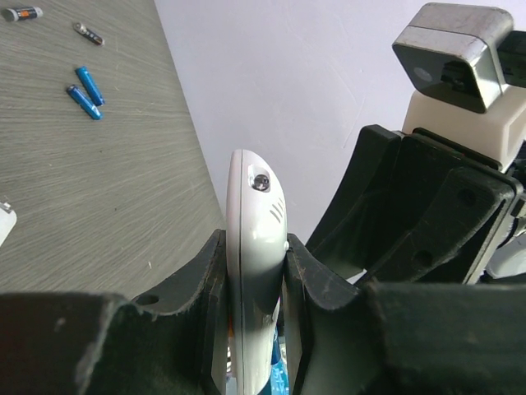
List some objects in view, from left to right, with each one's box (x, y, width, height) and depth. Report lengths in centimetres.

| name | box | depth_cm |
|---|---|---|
| white plastic object | [0, 202, 17, 44] | 21.7 |
| blue battery | [67, 85, 36, 35] | 32.4 |
| black and silver battery | [73, 22, 31, 23] | 36.5 |
| blue battery | [76, 67, 29, 39] | 34.6 |
| white plastic object | [226, 150, 62, 245] | 9.7 |

